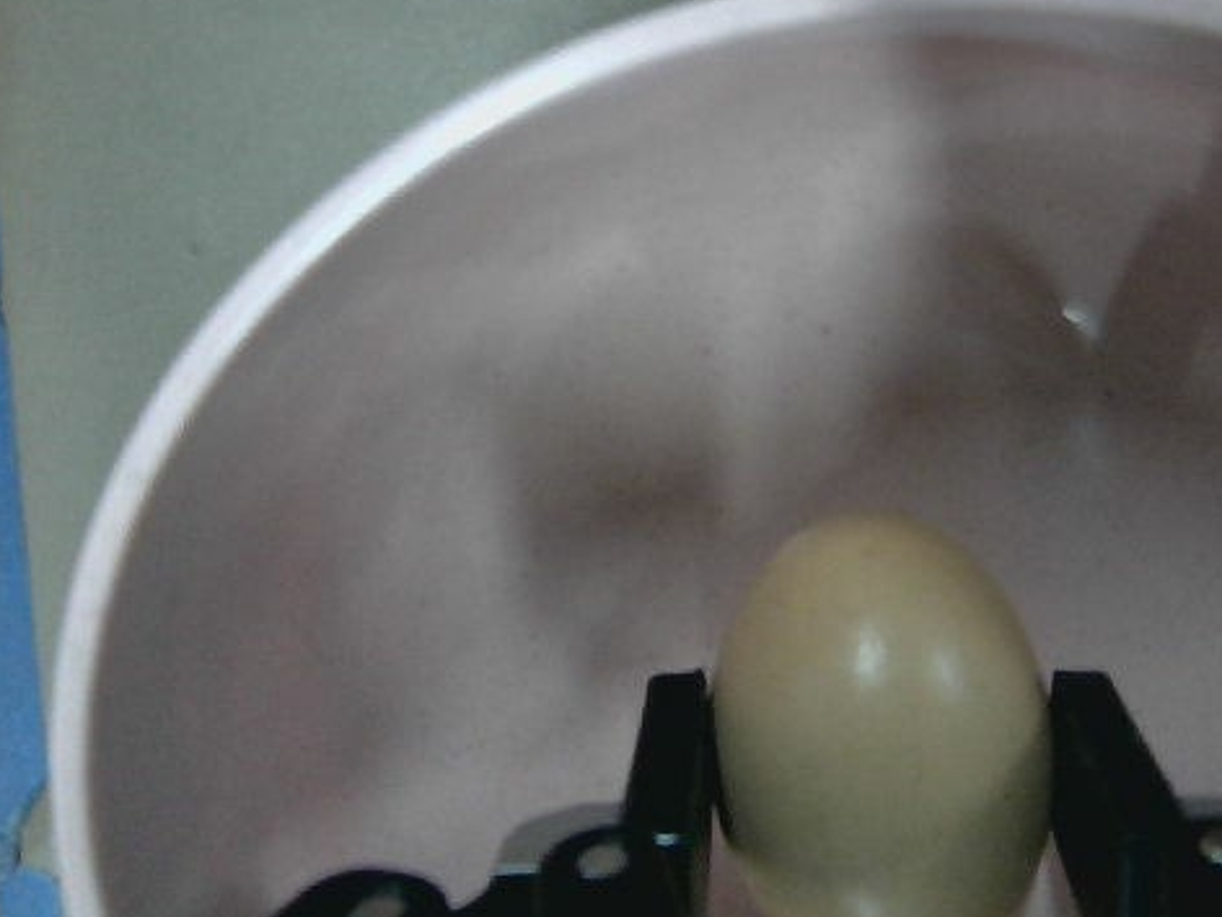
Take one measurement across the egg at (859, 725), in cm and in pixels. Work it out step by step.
Actual size ≈ 3.9 cm
Endpoints: (715, 725), (1047, 725)
Apparent size = 1047 - 715 = 332 px
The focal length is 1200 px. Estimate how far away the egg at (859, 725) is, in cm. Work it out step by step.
Depth = focal length × actual size / apparent size = 1200 × 3.9 / 332 = 14.1 cm
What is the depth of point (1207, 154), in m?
0.116
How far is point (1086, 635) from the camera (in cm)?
16.6
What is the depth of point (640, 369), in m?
0.153
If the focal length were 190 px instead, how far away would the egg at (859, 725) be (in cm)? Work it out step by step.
Depth = focal length × actual size / apparent size = 190 × 3.9 / 332 = 2.2 cm
